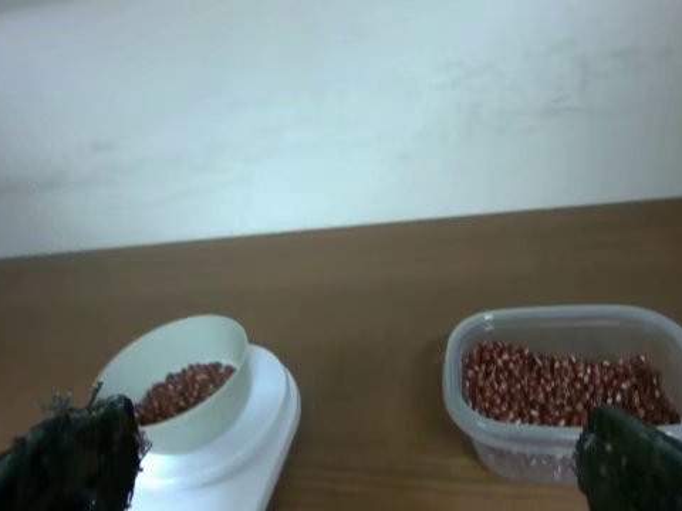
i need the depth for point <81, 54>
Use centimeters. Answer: 65.3cm
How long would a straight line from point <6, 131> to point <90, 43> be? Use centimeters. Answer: 22.9cm
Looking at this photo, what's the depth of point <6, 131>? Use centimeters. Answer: 74.4cm
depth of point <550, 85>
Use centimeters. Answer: 54.4cm
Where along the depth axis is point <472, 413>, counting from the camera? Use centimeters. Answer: 27.7cm
